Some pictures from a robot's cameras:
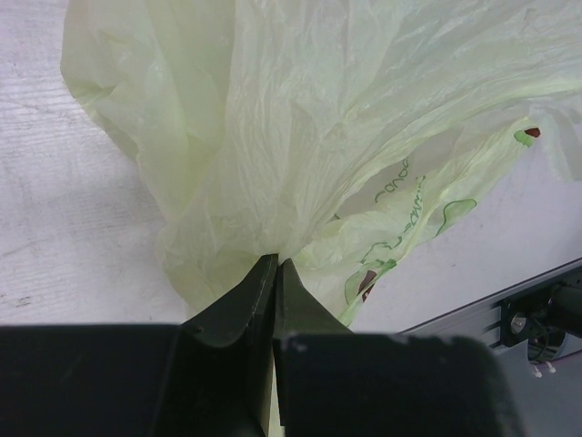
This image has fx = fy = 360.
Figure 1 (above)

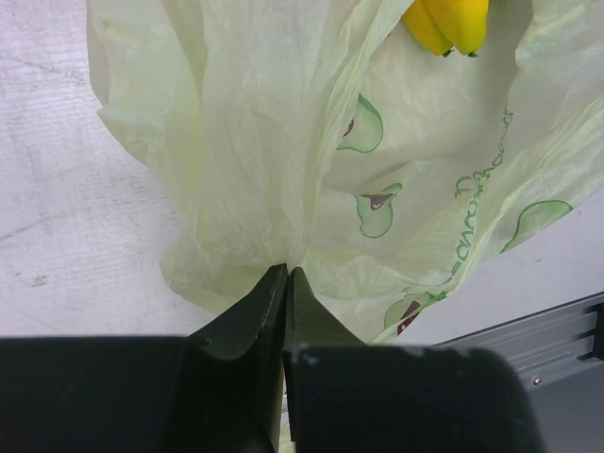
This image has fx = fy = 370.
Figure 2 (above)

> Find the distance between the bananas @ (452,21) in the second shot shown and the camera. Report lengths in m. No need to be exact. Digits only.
0.21
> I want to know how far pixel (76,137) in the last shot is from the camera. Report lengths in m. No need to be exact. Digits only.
0.22
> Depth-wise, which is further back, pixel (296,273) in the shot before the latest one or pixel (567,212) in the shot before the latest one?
pixel (567,212) in the shot before the latest one
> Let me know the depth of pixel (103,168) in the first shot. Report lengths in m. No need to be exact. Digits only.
0.24
